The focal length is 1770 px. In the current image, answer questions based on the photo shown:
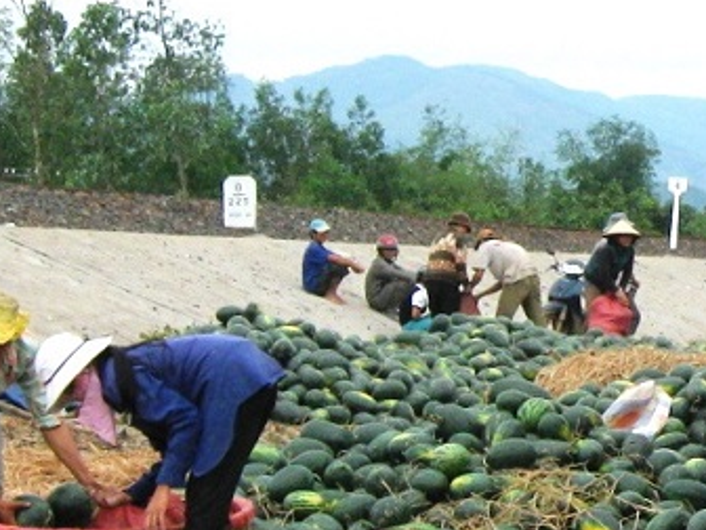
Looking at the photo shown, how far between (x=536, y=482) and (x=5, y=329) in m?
3.74

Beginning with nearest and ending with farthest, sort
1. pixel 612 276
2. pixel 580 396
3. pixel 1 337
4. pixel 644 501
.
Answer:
1. pixel 1 337
2. pixel 644 501
3. pixel 580 396
4. pixel 612 276

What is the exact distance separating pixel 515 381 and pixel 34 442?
3.29m

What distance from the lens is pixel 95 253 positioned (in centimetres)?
2064

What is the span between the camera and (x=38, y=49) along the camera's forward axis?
126ft

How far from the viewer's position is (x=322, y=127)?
44.8m

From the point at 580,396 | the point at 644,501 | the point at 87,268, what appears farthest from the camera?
the point at 87,268

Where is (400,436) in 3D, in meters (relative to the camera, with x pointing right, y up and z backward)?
(0.27, -0.98, -10.18)

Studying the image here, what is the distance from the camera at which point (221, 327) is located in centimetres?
1453

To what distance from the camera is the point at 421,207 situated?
43015mm

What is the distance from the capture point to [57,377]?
6522mm

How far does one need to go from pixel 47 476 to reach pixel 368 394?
2.30m

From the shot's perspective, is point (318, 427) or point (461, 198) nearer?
point (318, 427)

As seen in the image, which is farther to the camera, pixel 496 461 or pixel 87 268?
pixel 87 268

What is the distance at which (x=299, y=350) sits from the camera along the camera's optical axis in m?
13.0

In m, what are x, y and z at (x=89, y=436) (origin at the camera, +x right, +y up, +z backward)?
(-1.82, -1.18, -12.30)

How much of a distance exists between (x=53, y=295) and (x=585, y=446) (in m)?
9.35

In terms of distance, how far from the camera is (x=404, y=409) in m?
11.4

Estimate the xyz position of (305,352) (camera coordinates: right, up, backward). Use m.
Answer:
(-0.34, -0.62, -12.76)

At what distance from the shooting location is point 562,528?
9.16 m

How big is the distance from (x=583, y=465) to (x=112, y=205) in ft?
53.1

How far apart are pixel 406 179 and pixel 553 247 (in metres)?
13.2

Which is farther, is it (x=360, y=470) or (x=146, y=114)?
(x=146, y=114)
